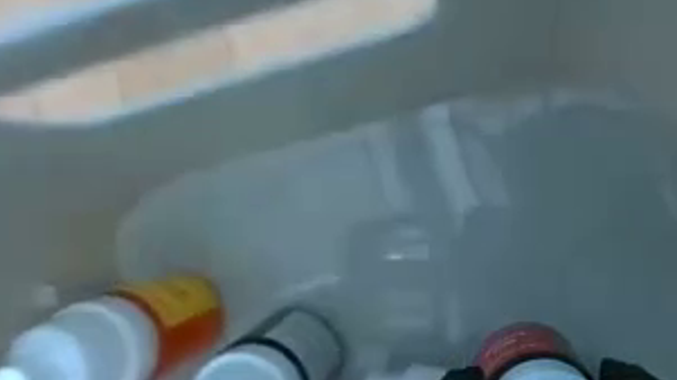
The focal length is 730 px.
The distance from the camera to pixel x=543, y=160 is 5.0 in.
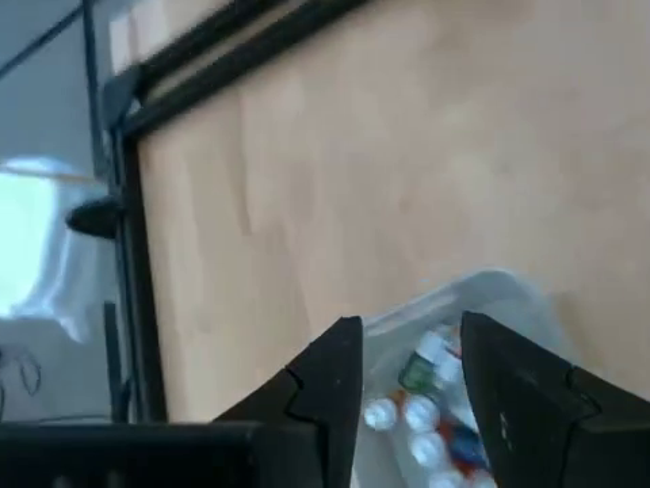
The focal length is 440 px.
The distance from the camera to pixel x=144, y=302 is 16.0 in.
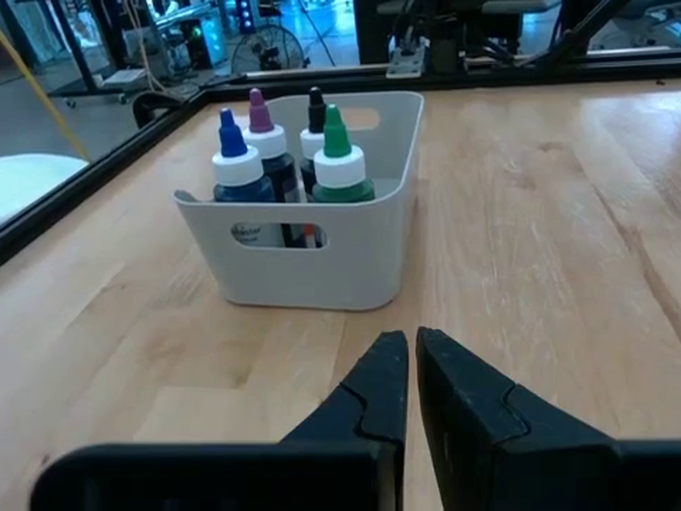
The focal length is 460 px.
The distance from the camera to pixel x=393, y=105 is 15.1 in.
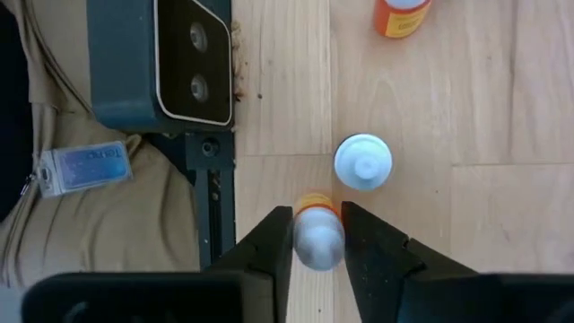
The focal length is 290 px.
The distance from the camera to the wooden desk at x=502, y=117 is 4.3 in.
